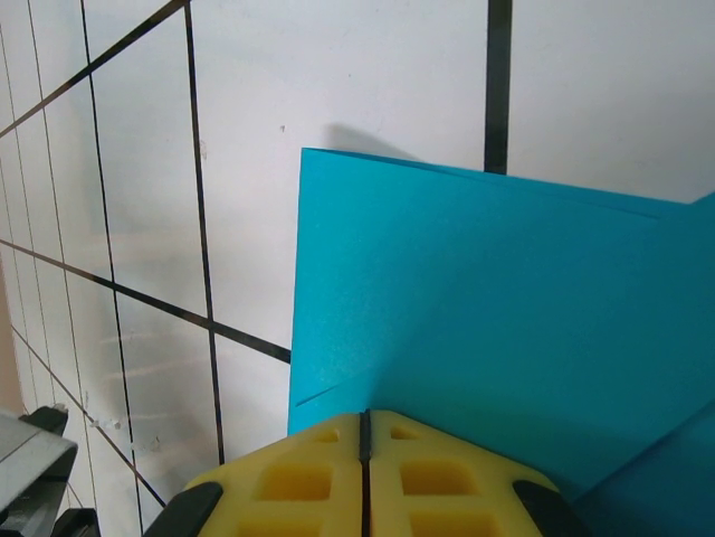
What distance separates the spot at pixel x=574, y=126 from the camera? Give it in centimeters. 6.0 centimeters
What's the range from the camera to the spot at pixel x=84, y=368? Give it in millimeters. 284 millimeters
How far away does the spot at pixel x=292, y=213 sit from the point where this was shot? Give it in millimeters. 107 millimeters
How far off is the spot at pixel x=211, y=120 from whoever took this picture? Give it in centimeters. 12.8 centimeters
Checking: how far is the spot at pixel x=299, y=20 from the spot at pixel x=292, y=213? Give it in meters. 0.042 meters
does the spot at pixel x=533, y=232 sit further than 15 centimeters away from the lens No
